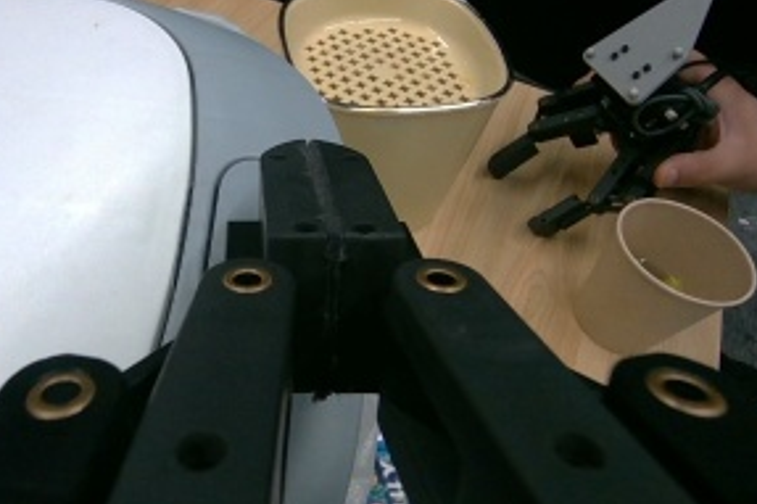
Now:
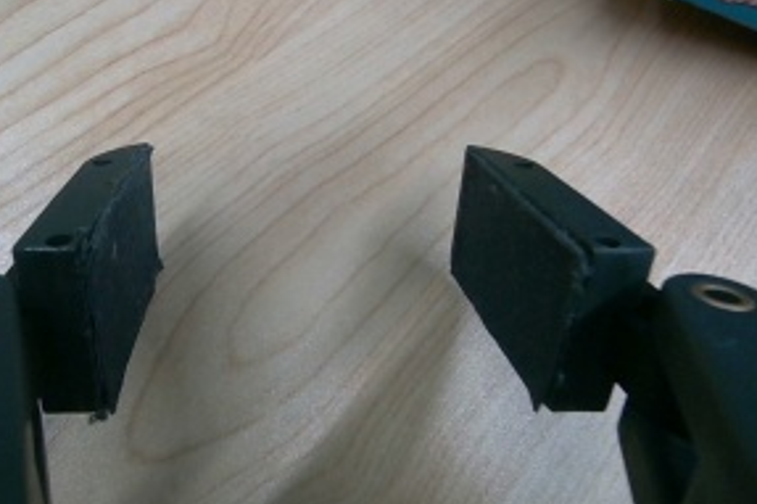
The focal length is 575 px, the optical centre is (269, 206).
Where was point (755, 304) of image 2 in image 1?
on the gripper
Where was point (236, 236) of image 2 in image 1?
out of view
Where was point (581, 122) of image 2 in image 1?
out of view
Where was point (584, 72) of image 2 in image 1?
out of view
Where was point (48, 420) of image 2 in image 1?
on the gripper
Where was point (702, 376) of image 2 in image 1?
on the gripper
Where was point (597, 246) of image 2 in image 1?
on the gripper
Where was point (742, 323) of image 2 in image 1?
on the gripper
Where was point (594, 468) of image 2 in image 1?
out of view
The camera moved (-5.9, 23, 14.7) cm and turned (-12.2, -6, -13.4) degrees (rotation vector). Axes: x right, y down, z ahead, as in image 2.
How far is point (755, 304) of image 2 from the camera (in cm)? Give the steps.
Match in image 1: it moves with the camera, so can't triangulate
Depth ≈ 6.4 cm
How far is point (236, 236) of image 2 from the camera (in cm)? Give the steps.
Match in image 1: out of view, so can't triangulate
Depth ≈ 11.3 cm
